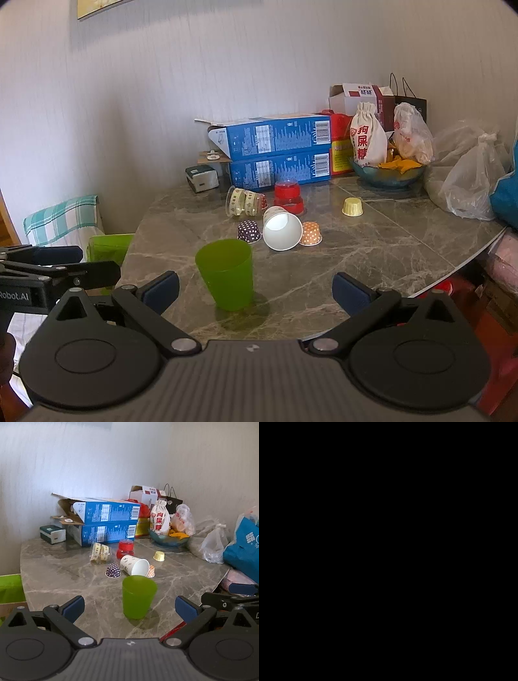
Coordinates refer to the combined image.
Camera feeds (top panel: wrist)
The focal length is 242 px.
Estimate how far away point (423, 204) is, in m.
0.507
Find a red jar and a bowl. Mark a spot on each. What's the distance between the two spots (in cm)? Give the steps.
Red jar: at (288, 196), depth ≈ 53.5 cm
Bowl: at (385, 175), depth ≈ 56.2 cm
Gap in the image plane ≈ 27.4 cm
Depth gap = 56.2 - 53.5 = 2.7 cm
Straight-line distance = √(gap in the image plane² + depth gap²) = √(27.4² + 2.7²) = 27.5 cm
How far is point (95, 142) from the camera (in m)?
0.767
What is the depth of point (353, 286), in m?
0.107
